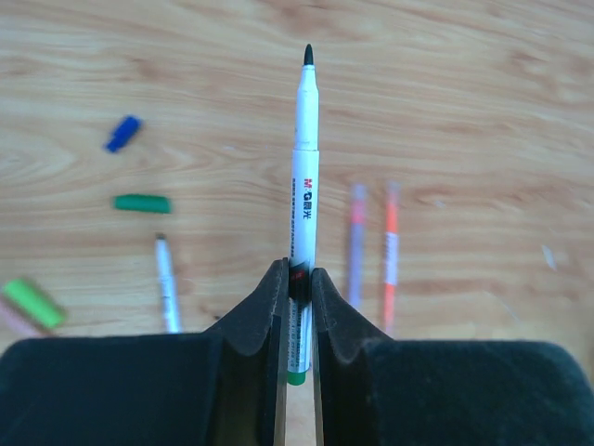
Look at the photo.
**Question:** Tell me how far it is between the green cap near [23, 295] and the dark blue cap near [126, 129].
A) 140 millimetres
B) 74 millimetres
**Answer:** A)

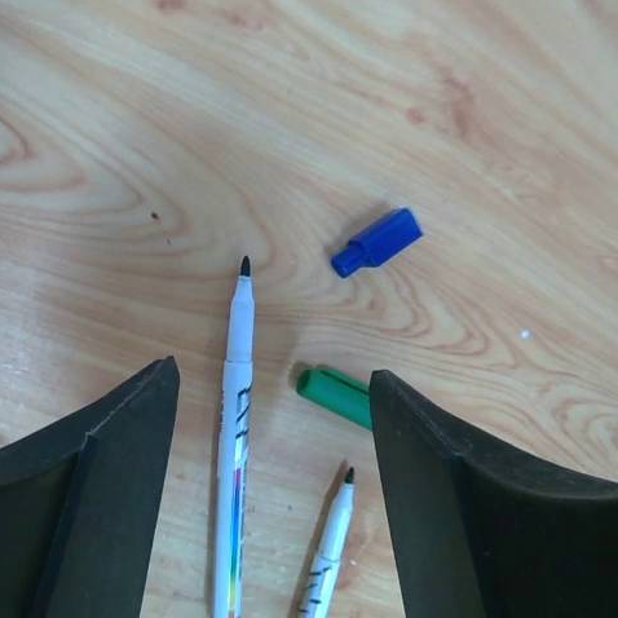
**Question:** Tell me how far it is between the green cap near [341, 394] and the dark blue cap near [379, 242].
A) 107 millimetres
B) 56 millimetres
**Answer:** B)

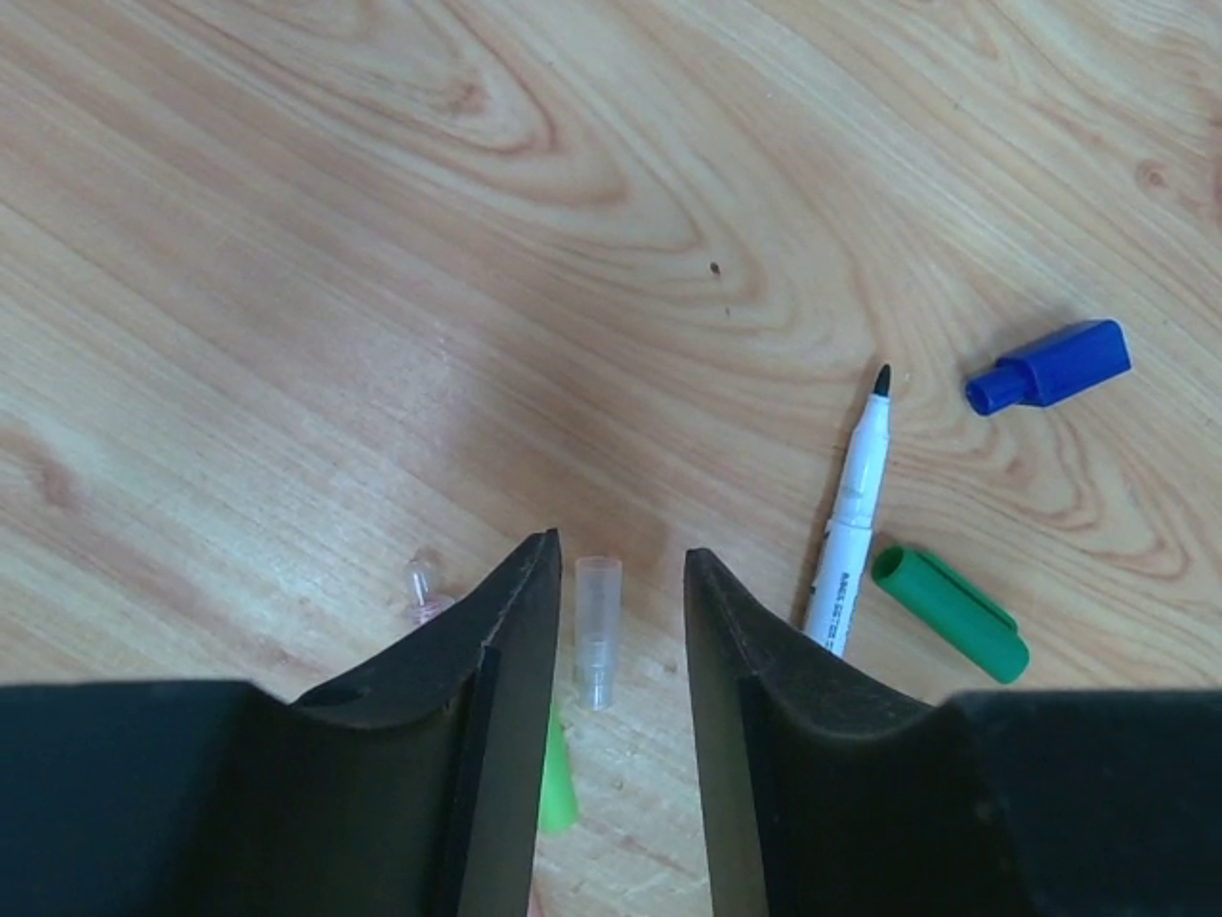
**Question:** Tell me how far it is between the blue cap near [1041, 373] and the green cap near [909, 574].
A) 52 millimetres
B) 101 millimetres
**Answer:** A)

